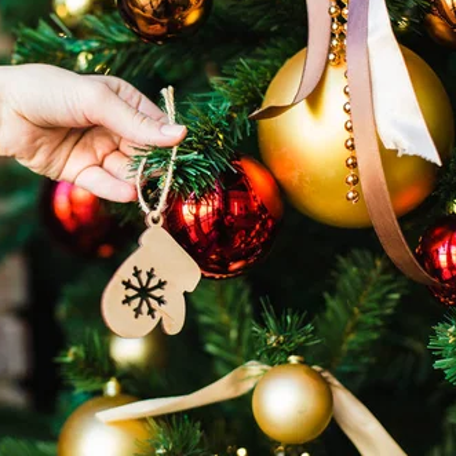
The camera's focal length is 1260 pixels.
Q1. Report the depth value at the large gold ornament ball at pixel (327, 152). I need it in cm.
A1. 88.3 centimeters

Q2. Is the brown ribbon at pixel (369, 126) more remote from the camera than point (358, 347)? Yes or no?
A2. no

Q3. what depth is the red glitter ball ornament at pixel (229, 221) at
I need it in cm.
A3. 90.3 centimeters

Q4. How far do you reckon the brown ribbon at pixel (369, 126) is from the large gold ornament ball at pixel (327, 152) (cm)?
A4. 4.1 centimeters

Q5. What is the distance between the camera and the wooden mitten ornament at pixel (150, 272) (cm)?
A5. 90.4 centimeters

